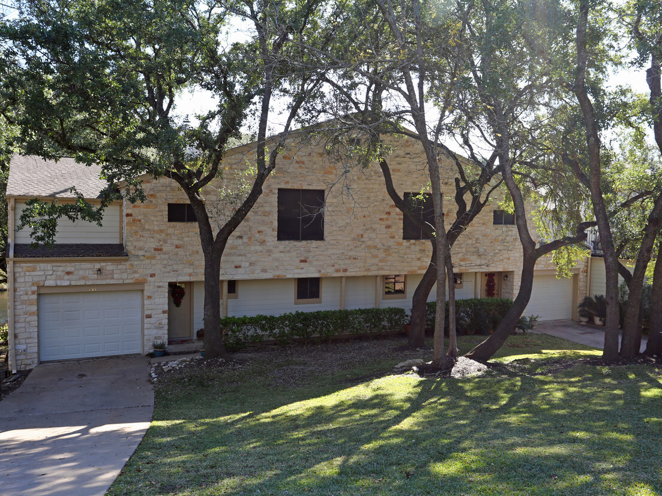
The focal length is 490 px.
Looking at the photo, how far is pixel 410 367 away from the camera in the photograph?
39.7 ft

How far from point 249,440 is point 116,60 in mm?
8870

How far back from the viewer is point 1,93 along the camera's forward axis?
1020cm

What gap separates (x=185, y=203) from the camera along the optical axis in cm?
1473

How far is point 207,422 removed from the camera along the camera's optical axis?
8.63m

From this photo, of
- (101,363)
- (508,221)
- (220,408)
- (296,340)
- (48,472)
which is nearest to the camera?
(48,472)

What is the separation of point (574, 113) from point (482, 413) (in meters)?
7.92

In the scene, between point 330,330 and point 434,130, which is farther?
point 330,330

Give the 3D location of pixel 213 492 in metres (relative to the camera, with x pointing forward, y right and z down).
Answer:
(5.06, -1.21, 2.54)

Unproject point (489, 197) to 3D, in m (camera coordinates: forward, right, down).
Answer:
(18.68, 6.08, -1.93)

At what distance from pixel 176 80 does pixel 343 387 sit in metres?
8.17

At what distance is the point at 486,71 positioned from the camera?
10969 mm

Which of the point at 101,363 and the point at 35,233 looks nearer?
the point at 35,233

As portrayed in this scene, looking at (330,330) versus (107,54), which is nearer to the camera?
(107,54)

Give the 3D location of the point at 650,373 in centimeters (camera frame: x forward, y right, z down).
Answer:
(1022, 671, 265)

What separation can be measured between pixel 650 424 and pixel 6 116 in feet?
56.6

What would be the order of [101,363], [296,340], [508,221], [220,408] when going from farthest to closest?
[508,221], [296,340], [101,363], [220,408]

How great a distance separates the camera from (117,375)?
12.4 metres

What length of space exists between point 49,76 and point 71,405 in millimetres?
7130

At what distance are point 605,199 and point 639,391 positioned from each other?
580cm

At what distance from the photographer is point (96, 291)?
13.9 meters

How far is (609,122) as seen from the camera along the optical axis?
11.6 metres

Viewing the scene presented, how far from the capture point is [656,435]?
6.29 m
